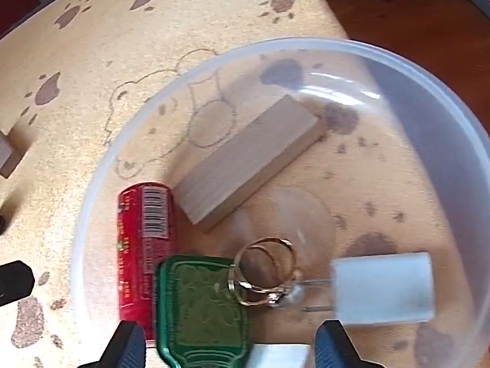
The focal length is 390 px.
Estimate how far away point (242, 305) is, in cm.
18.1
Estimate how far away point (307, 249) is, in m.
0.198
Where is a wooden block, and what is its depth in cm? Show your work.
Pixel: (250, 167)
Opposite edges: (183, 214), (307, 109)
Size in the image = √((307 − 183)² + (214 − 109)²) = 162 px
Actual size ≈ 9.1 cm
Distance from the camera = focal length × actual size / size in the image = 390 × 9.1 / 162 = 21.9 cm
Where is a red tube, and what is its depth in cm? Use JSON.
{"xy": [145, 250], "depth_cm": 20.0}
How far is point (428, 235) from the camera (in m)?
0.176
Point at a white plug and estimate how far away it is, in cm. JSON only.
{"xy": [383, 288], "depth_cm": 15.5}
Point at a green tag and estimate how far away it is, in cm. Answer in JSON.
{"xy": [202, 326], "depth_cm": 17.1}
